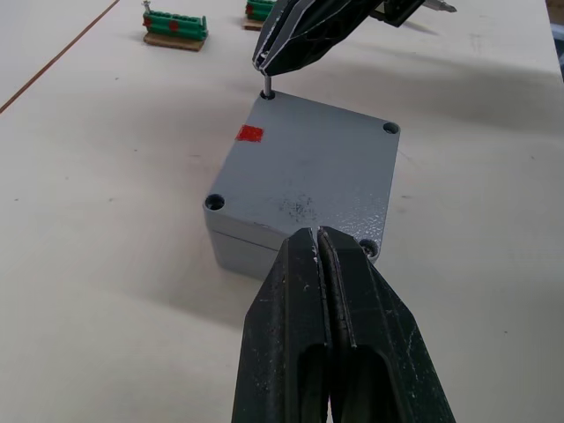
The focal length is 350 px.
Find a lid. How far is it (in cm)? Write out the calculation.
Pixel: (307, 172)
Endpoints: (227, 157), (388, 200)
Span in the image = √((388 - 227)² + (200 - 157)²) = 167 px
Actual span ≈ 6.9 cm
Distance = focal length · actual span / span in the image = 350 · 6.9 / 167 = 14.5 cm
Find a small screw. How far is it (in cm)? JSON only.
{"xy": [266, 85], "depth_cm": 16.7}
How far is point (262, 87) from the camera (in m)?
0.253
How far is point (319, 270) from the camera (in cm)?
7.4
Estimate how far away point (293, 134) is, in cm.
15.8
